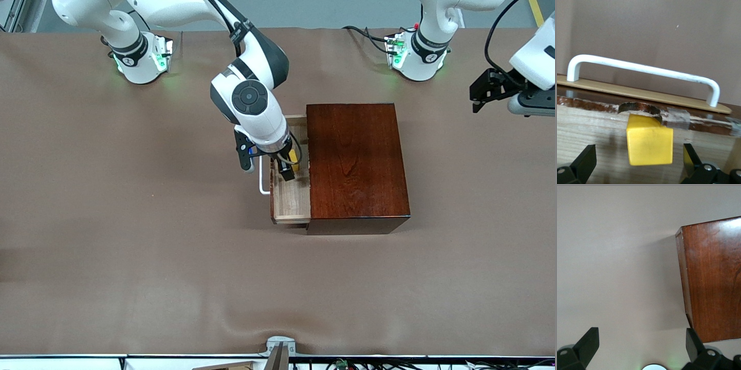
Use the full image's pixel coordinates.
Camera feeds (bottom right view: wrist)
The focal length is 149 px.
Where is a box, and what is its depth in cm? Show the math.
Location: (727, 278)
Edges: (723, 219), (736, 338)
Span in the image = sqrt((736 - 723)^2 + (338 - 219)^2) = 120 px
Actual span ≈ 33.6 cm
Depth = focal length * actual span / span in the image = 149 * 33.6 / 120 = 41.7 cm
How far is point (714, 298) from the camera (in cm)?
41.4
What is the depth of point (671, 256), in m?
0.609
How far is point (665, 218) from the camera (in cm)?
58.4
